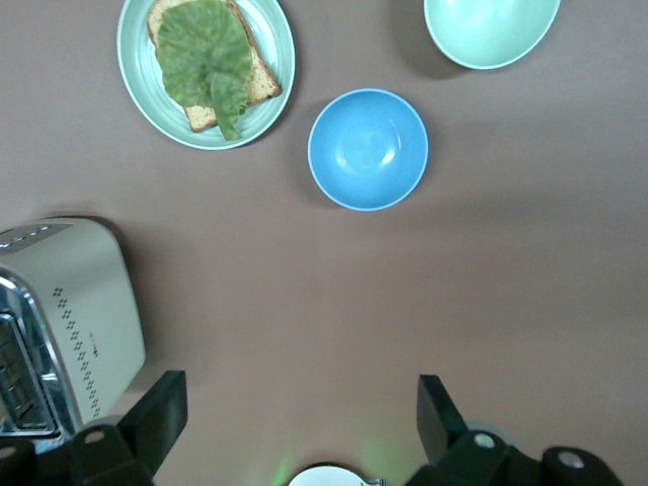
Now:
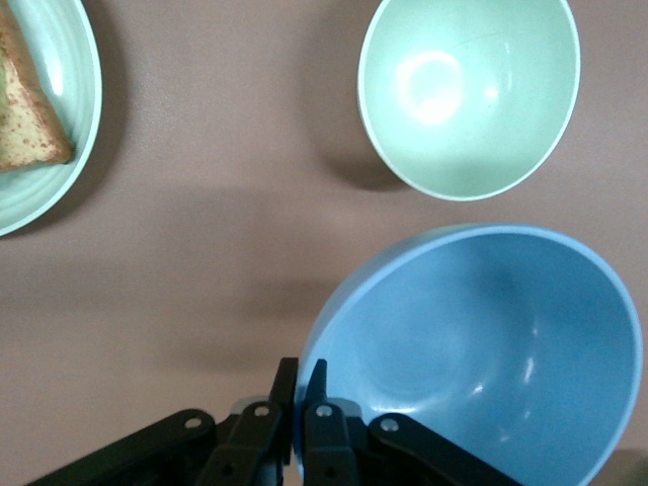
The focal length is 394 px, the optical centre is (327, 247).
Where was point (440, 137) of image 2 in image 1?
[481, 35]
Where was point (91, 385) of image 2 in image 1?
[298, 222]
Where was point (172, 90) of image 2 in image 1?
[323, 44]
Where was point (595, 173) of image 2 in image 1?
[605, 33]
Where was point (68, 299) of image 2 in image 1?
[283, 172]
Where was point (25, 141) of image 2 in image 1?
[262, 86]
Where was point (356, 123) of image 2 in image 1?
[427, 39]
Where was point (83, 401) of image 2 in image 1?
[295, 232]
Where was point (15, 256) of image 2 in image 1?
[257, 152]
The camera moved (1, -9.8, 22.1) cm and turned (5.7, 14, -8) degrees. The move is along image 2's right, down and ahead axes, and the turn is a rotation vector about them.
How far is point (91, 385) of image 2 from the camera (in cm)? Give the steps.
In image 1: (298, 222)
Lens distortion: small
With the camera's turn undone = (298, 222) rotated by (-5.7, -14, 8) degrees = (199, 250)
Disparity in y = 250 - 385 = -135 px
Pixels from centre = 250 - 247 = 3 px
Depth = (focal length · move down - pixels from centre · move ahead) / disparity = (394 · (-9.8) - 3 · 22.1) / (-135) = (-3861.2 - 66.3) / (-135) = -3927.5 / (-135) = 29.1 cm
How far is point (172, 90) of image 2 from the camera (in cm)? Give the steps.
In image 1: (323, 44)
Lens distortion: small
With the camera's turn undone = (323, 44) rotated by (-5.7, -14, 8) degrees = (253, 82)
Disparity in x = 253 - 172 = 81 px
Pixels from centre = 253 - 327 = -74 px
Depth = (focal length · move right - pixels from centre · move ahead) / disparity = (394 · 1 - (-74) · 22.1) / 81 = (394 - (-1635.4)) / 81 = 2029.4 / 81 = 25.1 cm
